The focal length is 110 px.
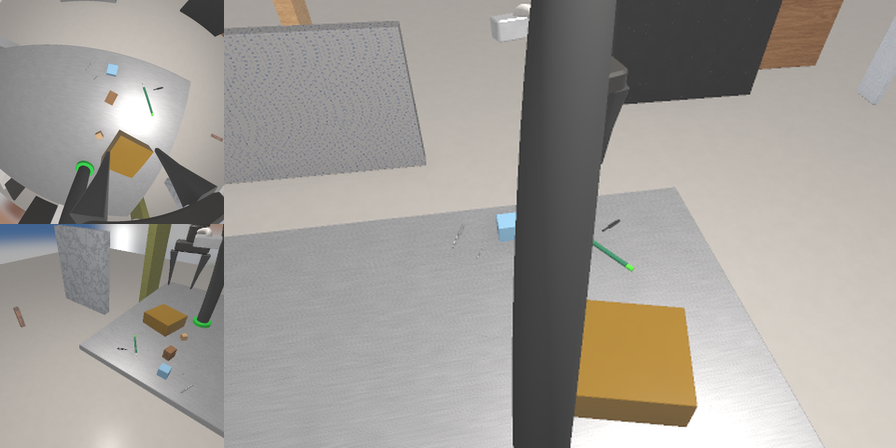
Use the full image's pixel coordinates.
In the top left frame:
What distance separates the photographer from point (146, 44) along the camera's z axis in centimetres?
103.5

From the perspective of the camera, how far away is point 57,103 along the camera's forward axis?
415mm

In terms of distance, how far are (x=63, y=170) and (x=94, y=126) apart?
318 mm

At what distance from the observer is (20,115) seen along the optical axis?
421 mm

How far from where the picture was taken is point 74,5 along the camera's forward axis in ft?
2.99

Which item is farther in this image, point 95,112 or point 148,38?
point 148,38

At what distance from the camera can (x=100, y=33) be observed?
1010 mm

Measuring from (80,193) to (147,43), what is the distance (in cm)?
141.4

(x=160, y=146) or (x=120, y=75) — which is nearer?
(x=120, y=75)

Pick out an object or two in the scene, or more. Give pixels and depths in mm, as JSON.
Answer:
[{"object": "pen", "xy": [148, 100], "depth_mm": 407}, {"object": "plug", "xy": [158, 88], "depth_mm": 401}, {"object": "block", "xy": [111, 97], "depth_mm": 371}, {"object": "cube", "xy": [99, 135], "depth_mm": 412}, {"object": "box", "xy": [127, 154], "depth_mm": 382}]

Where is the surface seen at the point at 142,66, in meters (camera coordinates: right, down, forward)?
(0.122, -0.183, 0.394)

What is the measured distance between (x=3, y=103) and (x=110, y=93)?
65.2 cm

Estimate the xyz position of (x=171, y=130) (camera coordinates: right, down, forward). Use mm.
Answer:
(277, 86, 438)

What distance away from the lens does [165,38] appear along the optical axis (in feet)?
3.33

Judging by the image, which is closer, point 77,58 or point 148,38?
point 77,58

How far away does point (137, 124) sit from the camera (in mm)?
431

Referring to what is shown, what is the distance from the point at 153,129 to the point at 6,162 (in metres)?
1.07

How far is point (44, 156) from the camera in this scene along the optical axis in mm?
457
